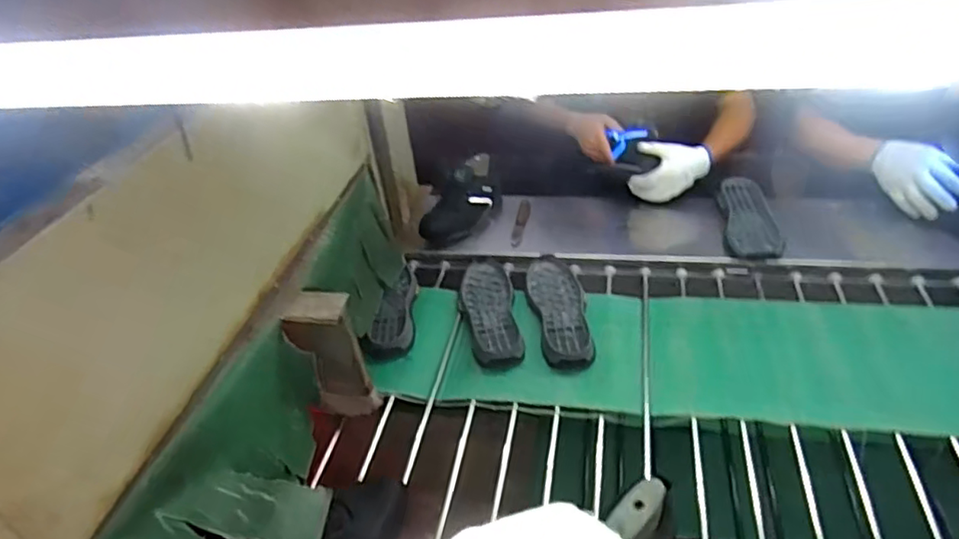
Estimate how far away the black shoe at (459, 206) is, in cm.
135.7
